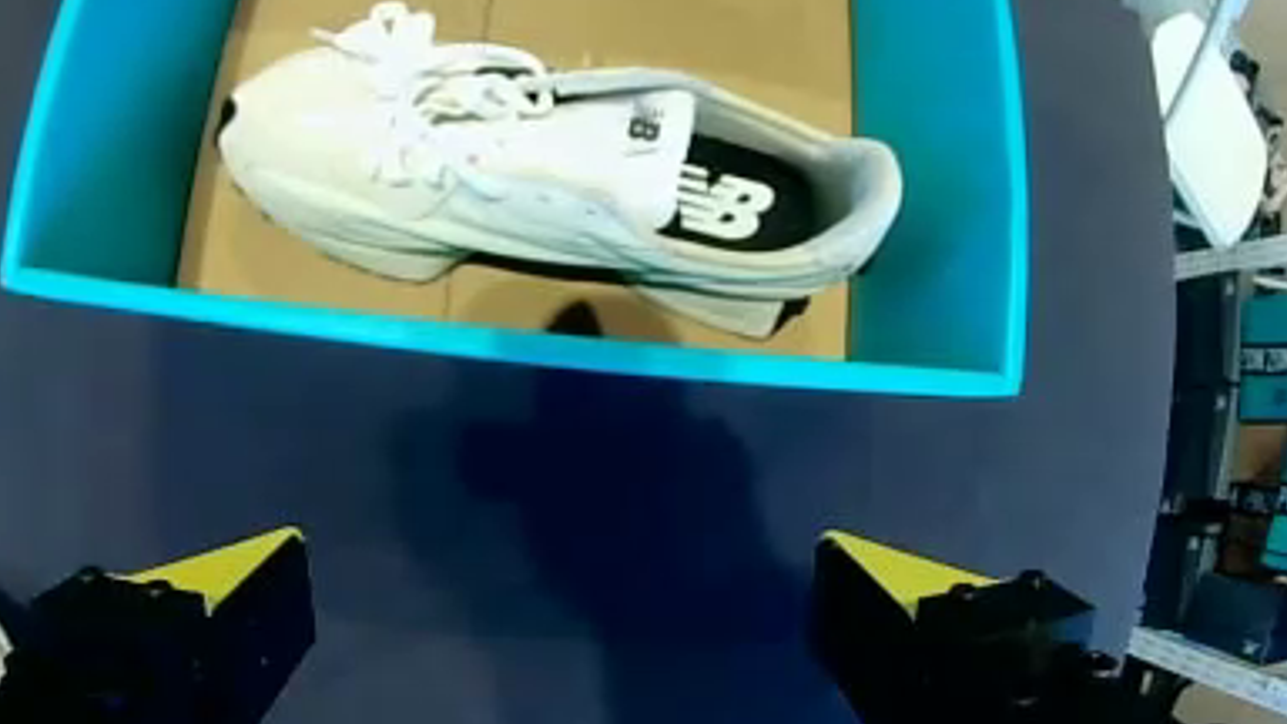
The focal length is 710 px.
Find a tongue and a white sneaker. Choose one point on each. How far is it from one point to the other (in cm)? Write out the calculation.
Tongue: at (618, 149), depth ≈ 24.2 cm
White sneaker: at (407, 152), depth ≈ 25.9 cm
Offset in the image plane ≈ 7.8 cm
Depth offset = 25.9 − 24.2 = 1.7 cm
Total distance = √(offset in the image plane² + depth offset²) = √(7.8² + 1.7²) = 8.0 cm
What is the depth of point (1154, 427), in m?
0.380
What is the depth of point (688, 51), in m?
0.364
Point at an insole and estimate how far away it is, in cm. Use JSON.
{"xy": [742, 199], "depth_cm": 31.1}
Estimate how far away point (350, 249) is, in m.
0.302
